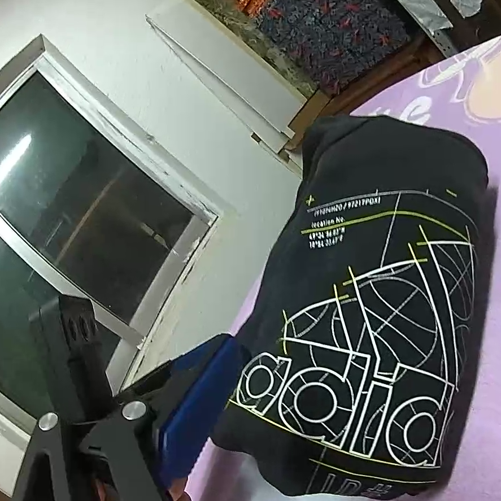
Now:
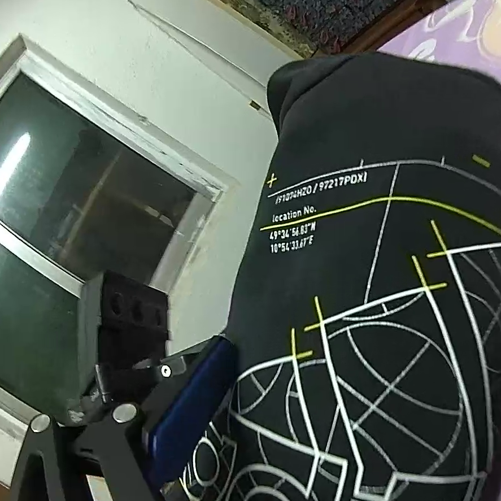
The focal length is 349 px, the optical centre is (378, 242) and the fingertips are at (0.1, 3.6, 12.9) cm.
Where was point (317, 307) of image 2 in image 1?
[350, 272]
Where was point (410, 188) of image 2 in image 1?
[407, 207]
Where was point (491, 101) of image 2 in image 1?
[465, 156]
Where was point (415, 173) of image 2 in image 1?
[410, 199]
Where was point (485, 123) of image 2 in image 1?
[459, 170]
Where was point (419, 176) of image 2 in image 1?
[413, 200]
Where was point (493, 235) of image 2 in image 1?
[458, 237]
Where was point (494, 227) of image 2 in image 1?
[458, 233]
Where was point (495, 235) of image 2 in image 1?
[459, 237]
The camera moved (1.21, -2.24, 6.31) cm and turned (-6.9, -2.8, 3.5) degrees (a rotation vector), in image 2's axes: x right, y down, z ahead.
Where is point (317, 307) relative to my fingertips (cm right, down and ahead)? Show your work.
Same point in image 1: (350, 272)
Lens distortion: small
Corrected for the turn = (350, 272) rotated by (6.9, 2.8, -3.5) degrees = (368, 231)
Disparity in y = 231 - 307 = -76 px
Pixels from centre = 231 - 242 = -11 px
Depth = (focal length * move down - pixels from centre * move ahead) / disparity = (349 * (-2.24) - (-11) * 6.31) / (-76) = (-781.76 - (-69.41)) / (-76) = -712.35 / (-76) = 9.4 cm
Right of the camera = (x - centre x) * depth / focal length = (317 - 378) * 9.4 / 349 = -1.6 cm
Down from the camera = (y - centre y) * depth / focal length = (307 - 242) * 9.4 / 349 = 1.8 cm
From the fingertips = (right, down, depth) - fingertips = (-1.6, 1.8, 9.4) - (0.1, 3.6, 12.9) = (-1.7, -1.8, -3.5) cm
Between the fingers? no
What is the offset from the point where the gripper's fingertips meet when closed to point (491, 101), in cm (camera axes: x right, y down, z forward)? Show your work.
Same point in image 1: (465, 156)
Lens distortion: too large to triangulate
Estimated depth: about 13.4 cm
Right of the camera: about 4.8 cm
Down from the camera: about -6.0 cm
From the fingertips = (right, down, depth) - fingertips = (4.8, -6.0, 13.4) - (0.1, 3.6, 12.9) = (4.7, -9.6, 0.5) cm
Between the fingers? no
